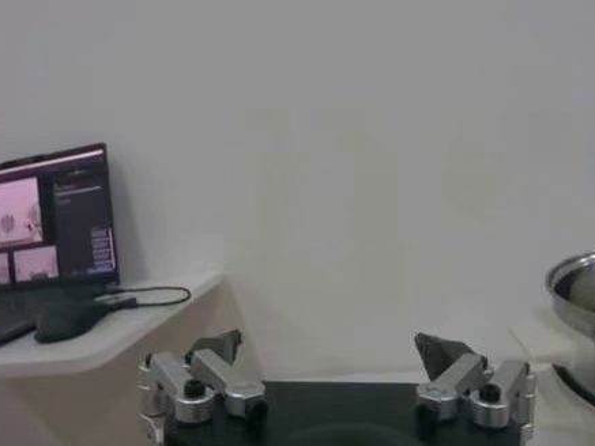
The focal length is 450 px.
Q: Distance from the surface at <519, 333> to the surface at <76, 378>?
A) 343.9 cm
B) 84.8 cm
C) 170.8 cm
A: B
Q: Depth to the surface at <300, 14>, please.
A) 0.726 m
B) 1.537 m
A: A
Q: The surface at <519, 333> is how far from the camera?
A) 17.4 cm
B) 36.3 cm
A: B
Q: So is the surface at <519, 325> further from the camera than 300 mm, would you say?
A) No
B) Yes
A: B
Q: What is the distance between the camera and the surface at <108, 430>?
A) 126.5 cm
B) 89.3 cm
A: B
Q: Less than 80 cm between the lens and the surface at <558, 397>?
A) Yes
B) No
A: A
